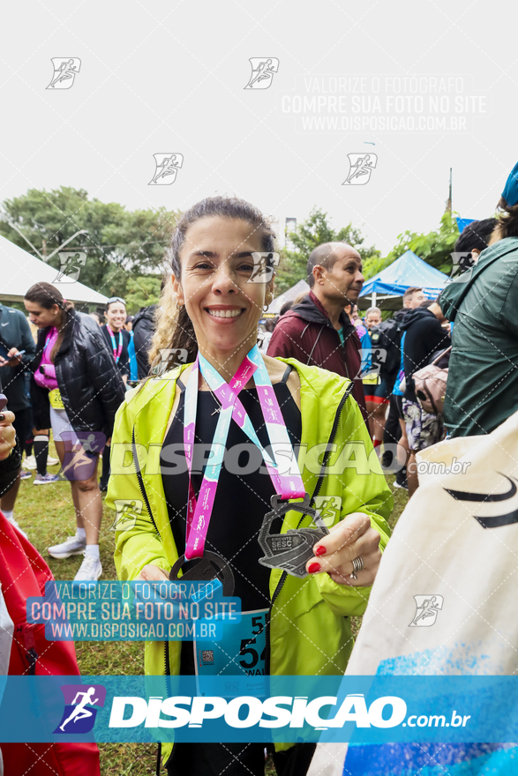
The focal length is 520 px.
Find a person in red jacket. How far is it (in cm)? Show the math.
Pixel: (326, 317)
Edges: (331, 242), (364, 419)
Size in pixels = √((364 − 331)² + (419 − 242)²) = 180 px
Actual size ≈ 68.2 cm
Distance from the camera = focal length × actual size ÷ size in pixels = 520 × 68.2 ÷ 180 = 197.0 cm
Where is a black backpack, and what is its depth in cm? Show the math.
Pixel: (387, 347)
Edges: (386, 381), (388, 318)
Size in pixels = √((388 − 386)² + (381 − 318)²) = 63 px
Actual size ≈ 44.0 cm
Distance from the camera = focal length × actual size ÷ size in pixels = 520 × 44.0 ÷ 63 = 363.2 cm
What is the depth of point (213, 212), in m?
1.089
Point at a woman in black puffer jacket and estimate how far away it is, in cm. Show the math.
Pixel: (74, 409)
Edges: (50, 285), (93, 578)
Size in pixels = √((93 − 50)² + (578 − 285)²) = 296 px
Actual size ≈ 136.2 cm
Distance from the camera = focal length × actual size ÷ size in pixels = 520 × 136.2 ÷ 296 = 239.3 cm
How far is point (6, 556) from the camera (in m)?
1.005
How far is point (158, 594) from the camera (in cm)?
97.8
